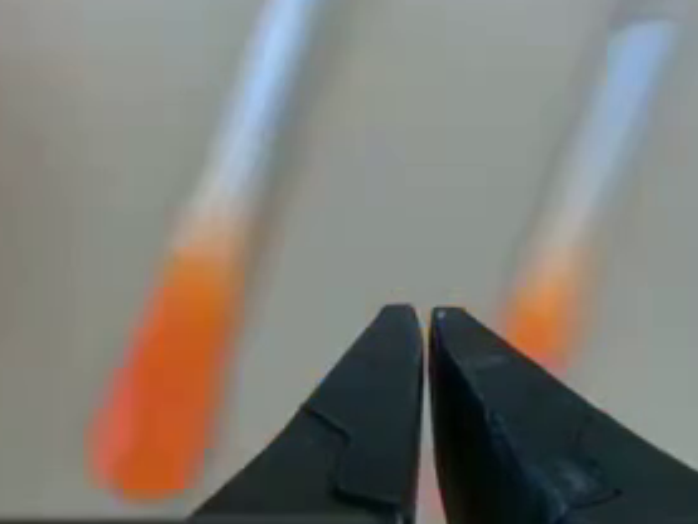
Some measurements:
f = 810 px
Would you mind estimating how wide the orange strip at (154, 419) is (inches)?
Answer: About 0.8 in
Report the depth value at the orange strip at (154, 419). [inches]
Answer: About 6.4 in
